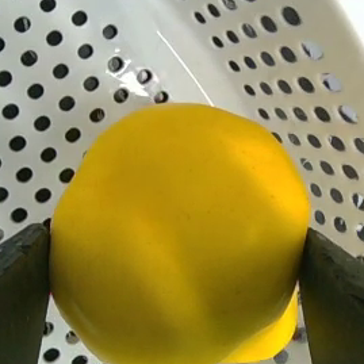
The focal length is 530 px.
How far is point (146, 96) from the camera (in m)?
0.21
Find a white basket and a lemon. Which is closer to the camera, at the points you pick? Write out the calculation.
White basket: at (333, 70), depth ~ 15.0 cm
Lemon: at (177, 232), depth ~ 12.5 cm
Comparison: 12.5 < 15.0
Closer: lemon
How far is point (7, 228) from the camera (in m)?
0.20
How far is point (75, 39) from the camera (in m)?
0.20
